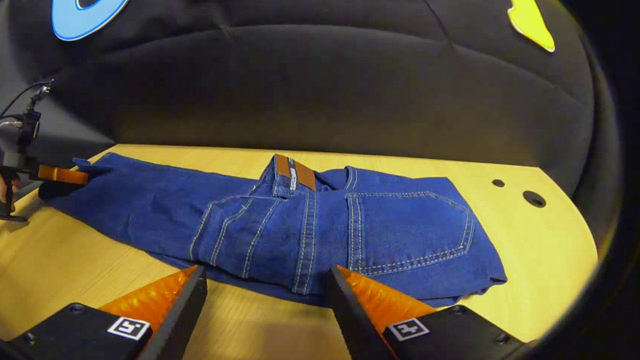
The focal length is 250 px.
Does the spot at pixel (395, 286) lie farther from the camera than the wooden table at (246, 352)? Yes or no?
Yes.
State how much farther from the camera the waist at (306, 176) is than the jeans at (298, 228). Measure in meters. Digits only.
0.095
How far is the spot at pixel (381, 154) from me, looking through this camera (meters)? Digits only.
0.452
I'd like the distance from the camera to the spot at pixel (436, 159). Measure in meters. Digits only.
0.444
